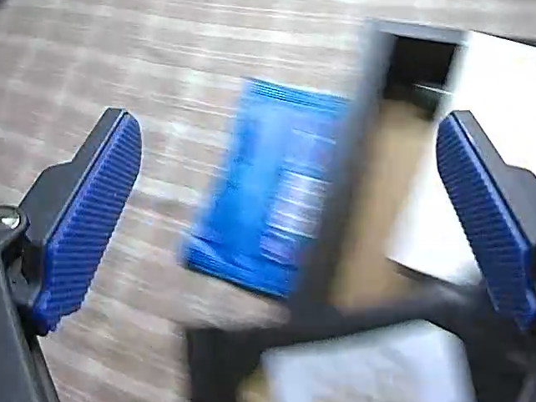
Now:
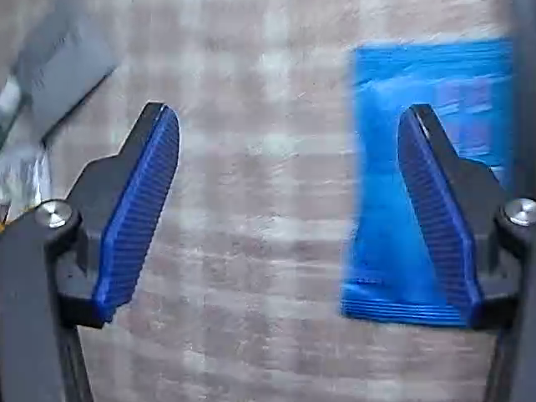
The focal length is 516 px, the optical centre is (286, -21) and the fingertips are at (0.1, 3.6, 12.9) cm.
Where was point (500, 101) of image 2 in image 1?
[336, 136]
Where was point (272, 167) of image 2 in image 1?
[165, 144]
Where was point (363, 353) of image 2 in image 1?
[185, 300]
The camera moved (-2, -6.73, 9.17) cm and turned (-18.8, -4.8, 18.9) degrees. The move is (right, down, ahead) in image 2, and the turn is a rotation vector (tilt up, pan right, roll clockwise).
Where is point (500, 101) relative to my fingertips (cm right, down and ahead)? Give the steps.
In image 1: (336, 136)
Lens distortion: large, but it has little effect on this depth
With the camera's turn undone = (336, 136) rotated by (18.8, 4.8, -18.9) degrees = (397, -65)
Shift in y = -65 - 101 = -166 px
Pixels from centre = -65 - (-21) = -44 px
Depth = (focal length * move down - pixels from centre * move ahead) / shift = (516 * (-6.73) - (-44) * 9.17) / (-166) = (-3472.68 - (-403.48)) / (-166) = -3069.2 / (-166) = 18.5 cm
Right of the camera: about 8.4 cm
Down from the camera: about 4.7 cm
Offset = (right, down, depth) - fingertips = (8.4, 4.7, 18.5) - (0.1, 3.6, 12.9) = (8.3, 1.1, 5.6) cm
Between the fingers? no
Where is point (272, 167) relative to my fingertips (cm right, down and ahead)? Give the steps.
In image 1: (165, 144)
Lens distortion: large, but it has little effect on this depth
With the camera's turn undone = (165, 144) rotated by (18.8, 4.8, -18.9) degrees = (244, -8)
Shift in y = -8 - 167 = -175 px
Pixels from centre = -8 - (-21) = 13 px
Depth = (focal length * move down - pixels from centre * move ahead) / shift = (516 * (-6.73) - 13 * 9.17) / (-175) = (-3472.68 - 119.21) / (-175) = -3591.89 / (-175) = 20.5 cm
Right of the camera: about -0.6 cm
Down from the camera: about 7.8 cm
Offset = (right, down, depth) - fingertips = (-0.6, 7.8, 20.5) - (0.1, 3.6, 12.9) = (-0.7, 4.2, 7.6) cm
Between the fingers? no
